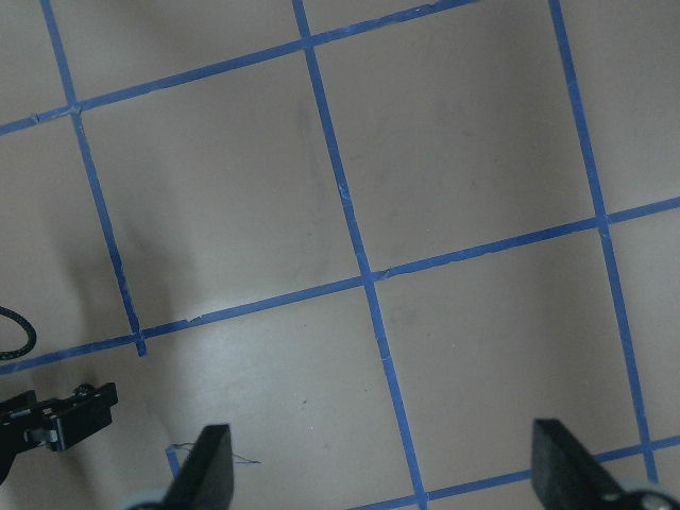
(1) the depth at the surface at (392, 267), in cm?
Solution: I'd say 49.6cm.
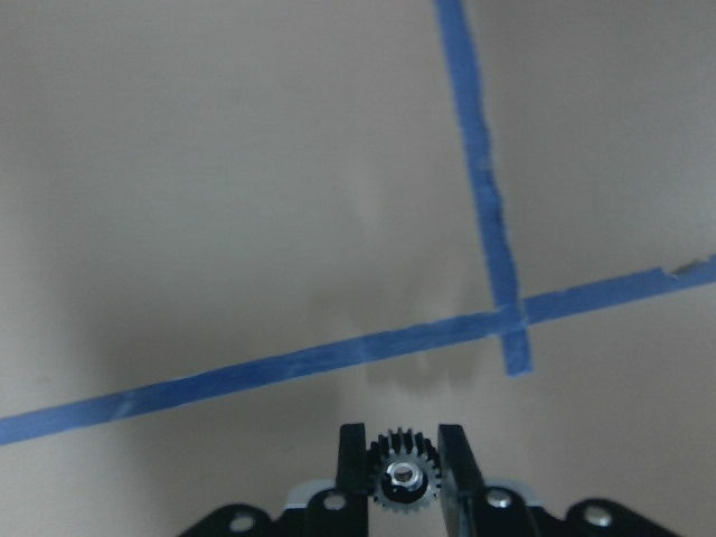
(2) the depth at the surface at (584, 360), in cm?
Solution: I'd say 18.4cm.
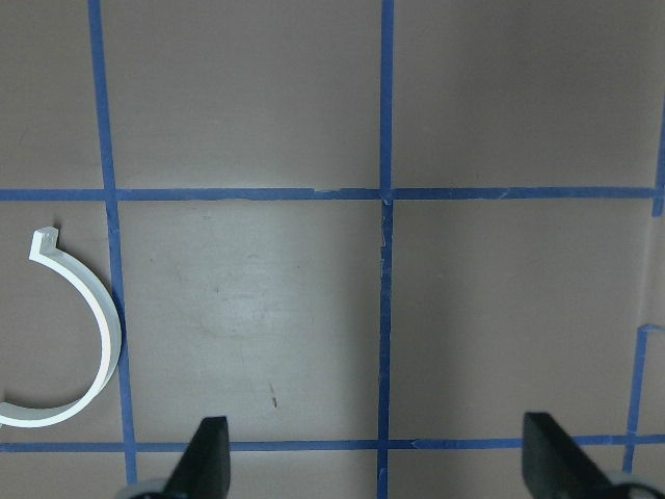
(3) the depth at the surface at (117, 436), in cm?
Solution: I'd say 45.5cm.
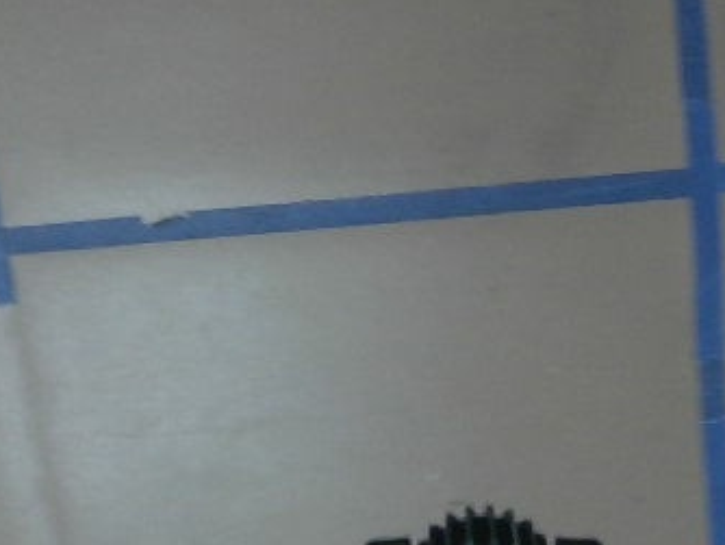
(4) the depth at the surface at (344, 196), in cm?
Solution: I'd say 34.3cm.
